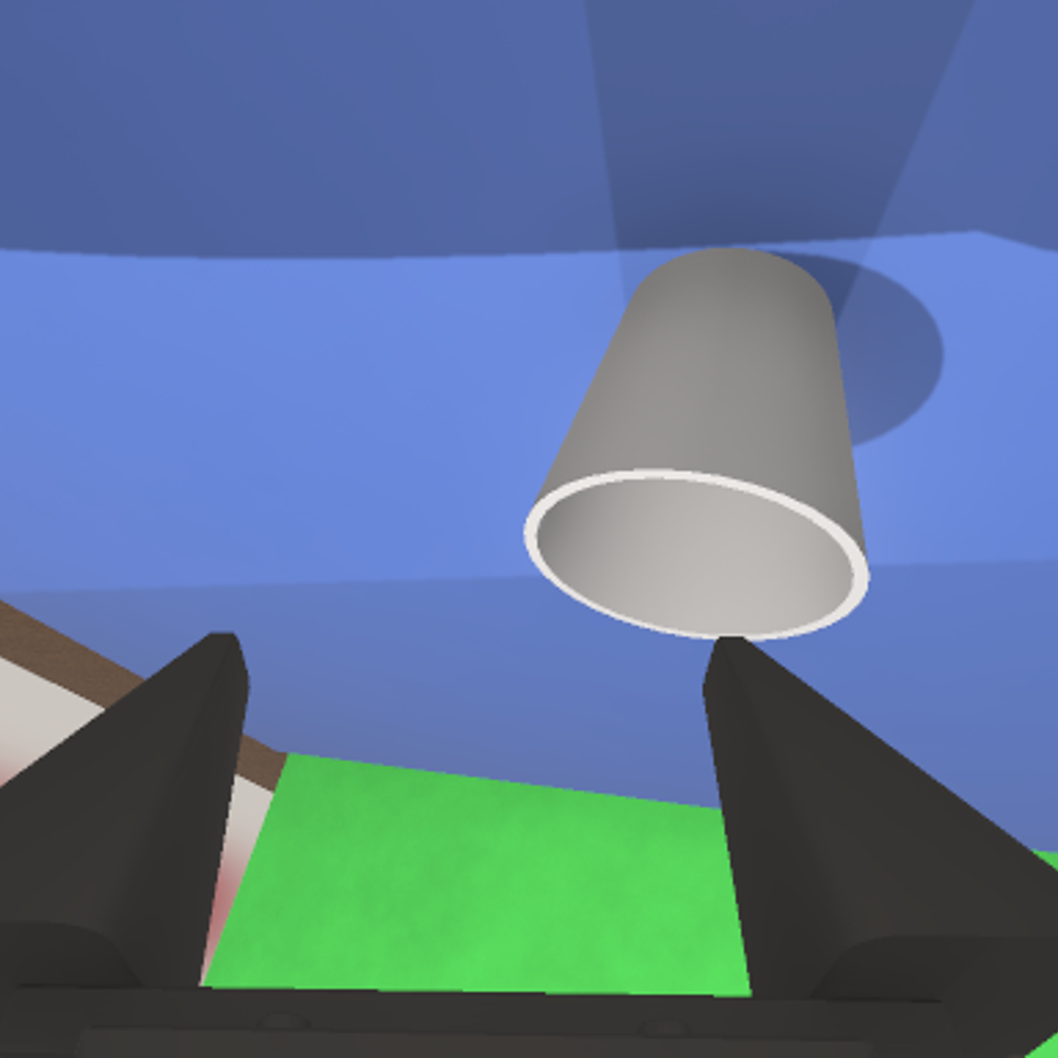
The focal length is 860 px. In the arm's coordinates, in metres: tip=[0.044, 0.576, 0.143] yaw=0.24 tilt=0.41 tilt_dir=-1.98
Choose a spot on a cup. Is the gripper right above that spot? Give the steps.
Cup: pixel (714, 411)
Where the gripper would land: (638, 82)
Offset right in the picture ≈ 0.030 m
Offset up in the picture ≈ -0.029 m
Picture right, in the arm's axes = (cos(yaw), sin(yaw)) = (cos(0.24), sin(0.24)) = (0.971, 0.238)
Picture up, in the arm's axes = (-sin(yaw), cos(yaw)) = (-0.238, 0.971)
Move = offset right × picture right + offset up × picture up = 0.030 × (0.971, 0.238) + (-0.029) × (-0.238, 0.971) = (0.036, -0.021) m
Goal = tip + move = (0.044, 0.576) + (0.036, -0.021) = (0.080, 0.555) m
Distance to move = √(0.036² + (-0.021)²) = 0.042 m
Lined up (within 0.02 m)? 0.042 ≥ 0.02, so no
